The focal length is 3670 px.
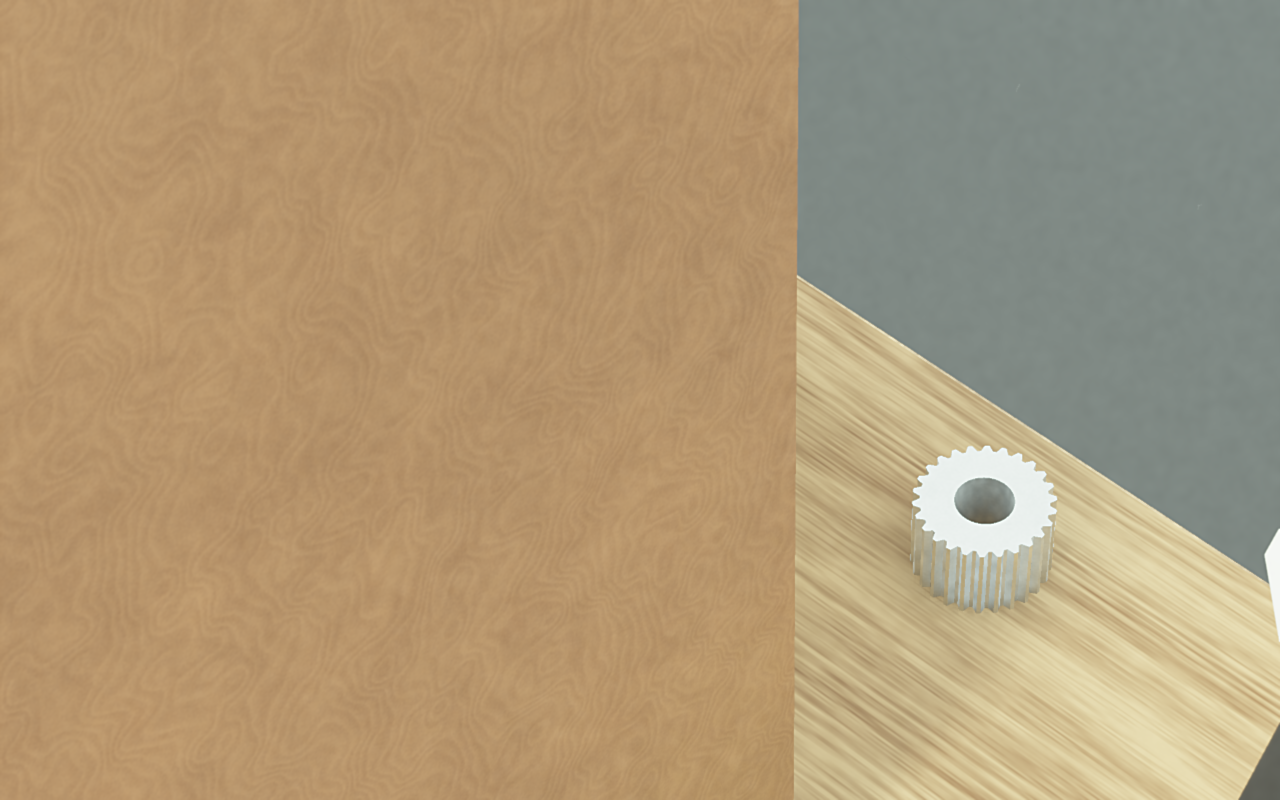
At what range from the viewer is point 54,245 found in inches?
19.07

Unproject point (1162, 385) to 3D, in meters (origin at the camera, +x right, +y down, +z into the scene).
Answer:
(0.245, -0.007, 1.721)

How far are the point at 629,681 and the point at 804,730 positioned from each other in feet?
0.52

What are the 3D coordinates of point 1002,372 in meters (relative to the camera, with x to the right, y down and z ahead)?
(0.171, -0.013, 1.729)

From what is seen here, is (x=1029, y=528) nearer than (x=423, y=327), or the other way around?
(x=423, y=327)

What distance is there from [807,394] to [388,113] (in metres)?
0.39

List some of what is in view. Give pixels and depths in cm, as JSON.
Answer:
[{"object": "gear", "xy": [982, 529], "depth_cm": 84.8}]

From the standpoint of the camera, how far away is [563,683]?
26.18 inches

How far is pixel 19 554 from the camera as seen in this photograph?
20.25 inches

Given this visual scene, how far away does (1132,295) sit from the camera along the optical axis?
5.770ft

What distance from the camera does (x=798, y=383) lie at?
908 millimetres

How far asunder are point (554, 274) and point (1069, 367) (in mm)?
1162

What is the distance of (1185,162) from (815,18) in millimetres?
210

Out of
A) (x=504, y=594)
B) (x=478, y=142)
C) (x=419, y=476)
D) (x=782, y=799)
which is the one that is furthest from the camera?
(x=782, y=799)

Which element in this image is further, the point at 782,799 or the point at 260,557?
the point at 782,799

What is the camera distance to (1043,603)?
2.823ft

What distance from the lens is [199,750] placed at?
0.58 m

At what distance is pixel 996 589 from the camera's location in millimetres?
852
